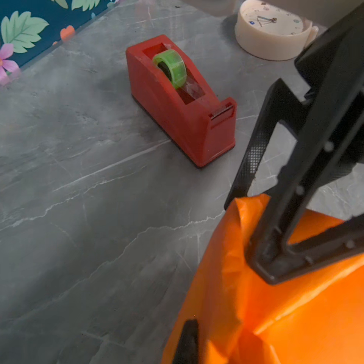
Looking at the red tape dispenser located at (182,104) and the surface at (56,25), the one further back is the surface at (56,25).
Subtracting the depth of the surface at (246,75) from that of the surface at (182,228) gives -13.3 centimeters.
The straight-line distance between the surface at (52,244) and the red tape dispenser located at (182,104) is 18.8 centimeters.
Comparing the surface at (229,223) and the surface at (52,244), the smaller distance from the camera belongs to the surface at (229,223).
